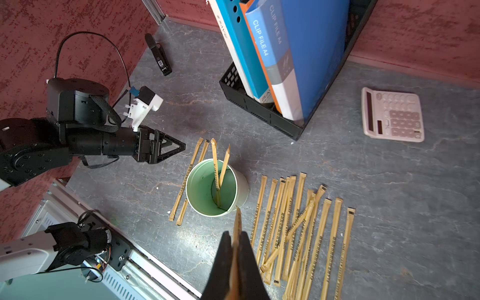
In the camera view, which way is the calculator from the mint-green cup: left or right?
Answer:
Right
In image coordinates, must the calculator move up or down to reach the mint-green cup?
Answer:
Down
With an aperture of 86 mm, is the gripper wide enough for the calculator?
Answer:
No
